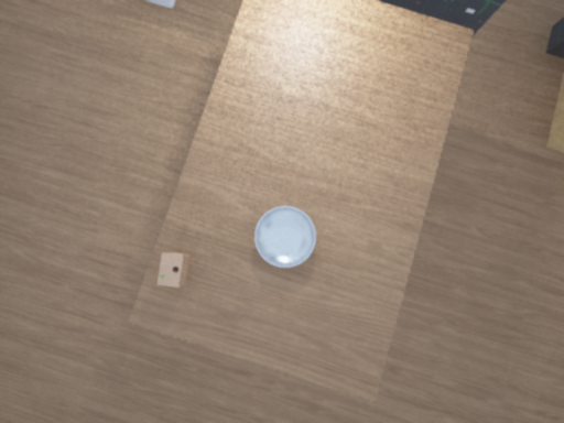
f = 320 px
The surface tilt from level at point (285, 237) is 0 deg.
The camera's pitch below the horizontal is 84 deg.
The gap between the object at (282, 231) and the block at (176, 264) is 0.193 m.
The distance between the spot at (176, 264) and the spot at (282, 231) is 0.304 m.
